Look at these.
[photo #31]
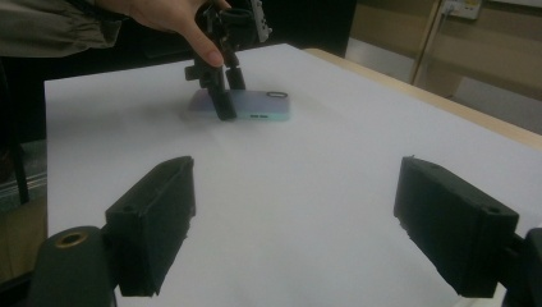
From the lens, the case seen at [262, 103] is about 408 mm away.
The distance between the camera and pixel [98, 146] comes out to 327 mm.
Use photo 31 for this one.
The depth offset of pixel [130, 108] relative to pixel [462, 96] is -1627 mm.
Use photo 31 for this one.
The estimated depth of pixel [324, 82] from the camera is 496 mm.
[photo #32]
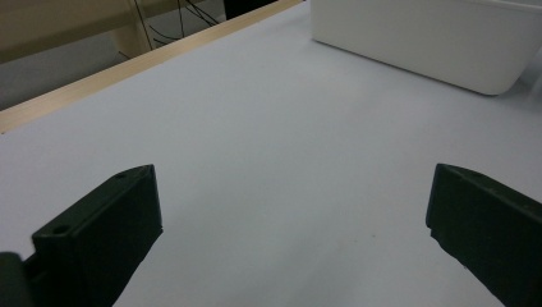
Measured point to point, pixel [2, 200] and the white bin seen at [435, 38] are 446 mm apart.
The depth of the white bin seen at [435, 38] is 306 mm.
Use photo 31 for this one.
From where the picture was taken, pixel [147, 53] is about 361 mm away.
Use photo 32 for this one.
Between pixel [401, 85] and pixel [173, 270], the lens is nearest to pixel [173, 270].
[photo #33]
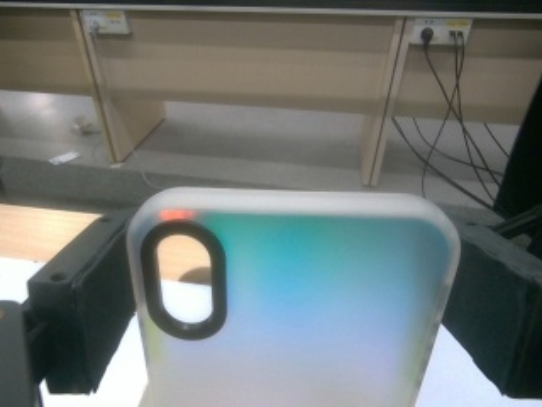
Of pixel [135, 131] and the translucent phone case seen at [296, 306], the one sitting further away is pixel [135, 131].
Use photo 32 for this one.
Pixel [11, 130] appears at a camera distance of 297 mm.
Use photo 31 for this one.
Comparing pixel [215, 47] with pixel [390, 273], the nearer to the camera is pixel [390, 273].
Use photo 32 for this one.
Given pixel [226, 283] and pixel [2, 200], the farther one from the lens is pixel [2, 200].
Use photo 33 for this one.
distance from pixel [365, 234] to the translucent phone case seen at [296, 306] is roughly 22 mm
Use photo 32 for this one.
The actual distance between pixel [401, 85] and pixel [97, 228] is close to 356 mm.
